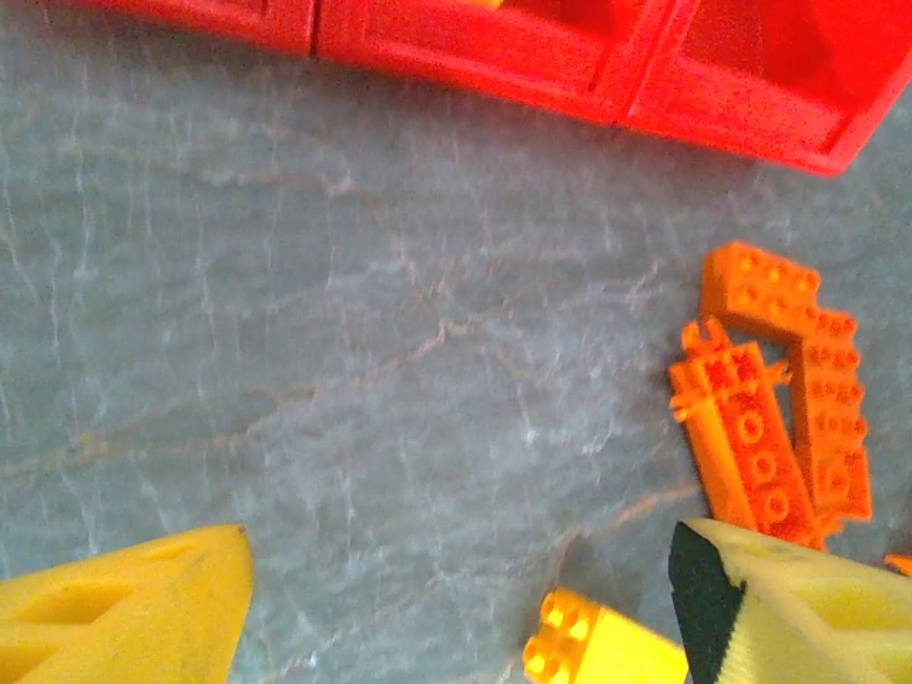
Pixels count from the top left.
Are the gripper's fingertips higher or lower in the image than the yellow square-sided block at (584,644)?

higher

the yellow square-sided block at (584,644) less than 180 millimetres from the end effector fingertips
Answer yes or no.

yes

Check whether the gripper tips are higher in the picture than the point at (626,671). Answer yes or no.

yes

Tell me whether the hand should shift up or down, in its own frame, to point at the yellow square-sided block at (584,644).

down

